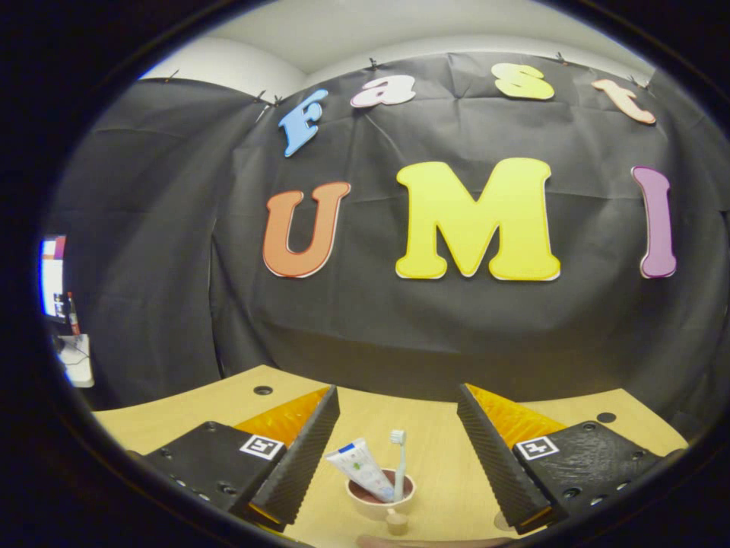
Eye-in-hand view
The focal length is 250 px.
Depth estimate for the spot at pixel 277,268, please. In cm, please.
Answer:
71.2 centimeters
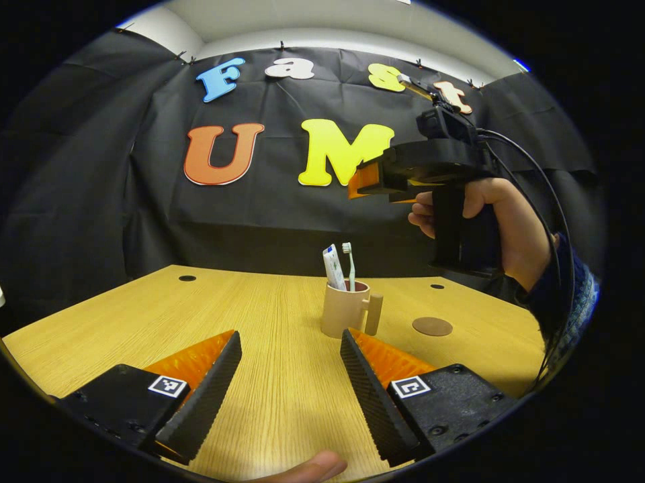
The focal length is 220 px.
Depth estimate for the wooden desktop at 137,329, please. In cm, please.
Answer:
20.2 centimeters
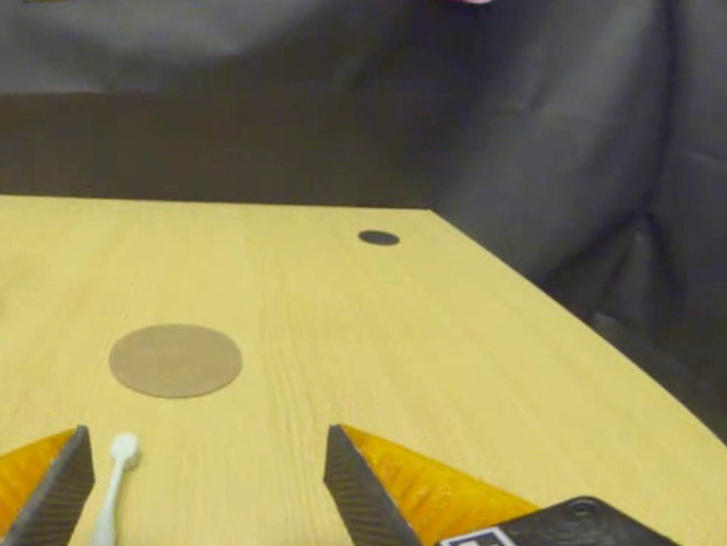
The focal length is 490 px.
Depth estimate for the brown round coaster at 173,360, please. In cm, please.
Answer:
32.1 centimeters
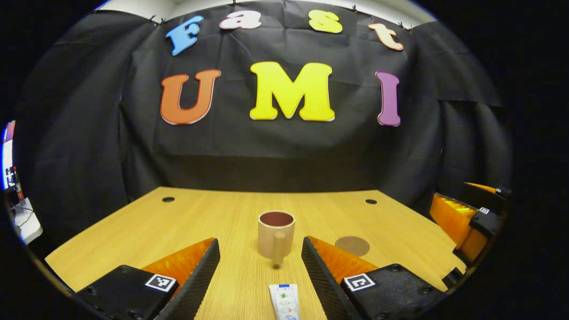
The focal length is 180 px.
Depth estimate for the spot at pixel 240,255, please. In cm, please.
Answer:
28.1 centimeters
